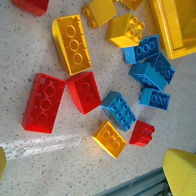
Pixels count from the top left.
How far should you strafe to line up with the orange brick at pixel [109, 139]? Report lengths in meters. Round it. right by 0.04
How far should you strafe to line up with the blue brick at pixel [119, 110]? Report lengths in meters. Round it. right by 0.06
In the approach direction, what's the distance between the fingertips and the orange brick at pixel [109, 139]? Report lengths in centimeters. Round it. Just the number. 12
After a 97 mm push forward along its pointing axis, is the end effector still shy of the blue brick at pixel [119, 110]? Yes
